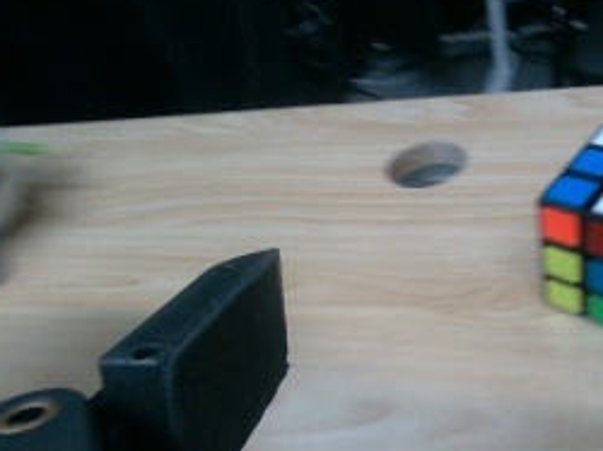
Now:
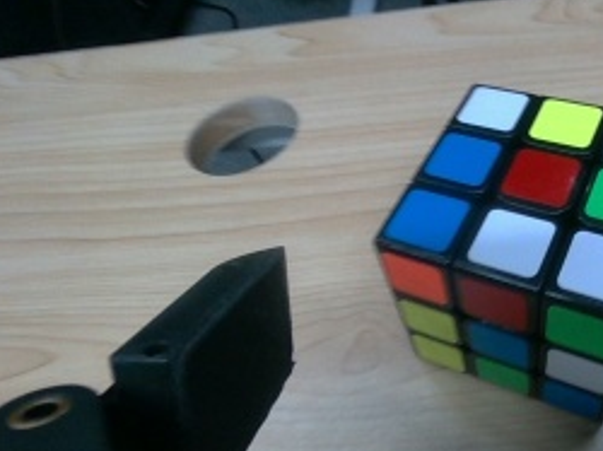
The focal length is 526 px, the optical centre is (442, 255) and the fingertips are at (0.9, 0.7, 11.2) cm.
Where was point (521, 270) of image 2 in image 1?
out of view
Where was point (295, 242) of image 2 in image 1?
[462, 231]
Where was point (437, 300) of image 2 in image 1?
[572, 242]
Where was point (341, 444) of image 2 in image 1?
[485, 348]
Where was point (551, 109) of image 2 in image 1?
out of view
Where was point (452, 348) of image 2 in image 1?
[574, 289]
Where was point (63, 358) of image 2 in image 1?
[306, 285]
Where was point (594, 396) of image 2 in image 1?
out of view
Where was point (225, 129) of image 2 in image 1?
[412, 161]
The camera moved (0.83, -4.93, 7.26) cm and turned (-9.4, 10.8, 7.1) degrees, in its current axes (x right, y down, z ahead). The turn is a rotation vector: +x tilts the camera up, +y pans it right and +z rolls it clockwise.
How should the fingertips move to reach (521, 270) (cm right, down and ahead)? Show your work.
In image 1: out of view, so can't triangulate
Depth by eye: about 10.2 cm
Right of the camera = (x - centre x) * depth / focal length = (521 - 442) * 10.2 / 526 = 1.5 cm
Down from the camera = (y - centre y) * depth / focal length = (270 - 255) * 10.2 / 526 = 0.3 cm
Offset = (right, down, depth) - fingertips = (1.5, 0.3, 10.2) - (0.9, 0.7, 11.2) = (0.6, -0.4, -1.0) cm
Between the fingers? yes
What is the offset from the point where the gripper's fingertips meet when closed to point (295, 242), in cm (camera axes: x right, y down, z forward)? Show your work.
In image 1: (462, 231)
Lens distortion: small
With the camera's turn undone = (462, 231) rotated by (9.4, -10.8, -7.1) degrees = (353, 146)
Parallax in y = 146 - 242 = -96 px
Pixels from centre = 146 - 255 = -109 px
Depth = (focal length * move down - pixels from centre * move ahead) / parallax = (526 * (-4.93) - (-109) * 7.26) / (-96) = (-2593.18 - (-791.34)) / (-96) = -1801.84 / (-96) = 18.8 cm
Right of the camera = (x - centre x) * depth / focal length = (295 - 442) * 18.8 / 526 = -5.3 cm
Down from the camera = (y - centre y) * depth / focal length = (242 - 255) * 18.8 / 526 = -0.5 cm
Offset = (right, down, depth) - fingertips = (-5.3, -0.5, 18.8) - (0.9, 0.7, 11.2) = (-6.2, -1.2, 7.6) cm
Between the fingers? no
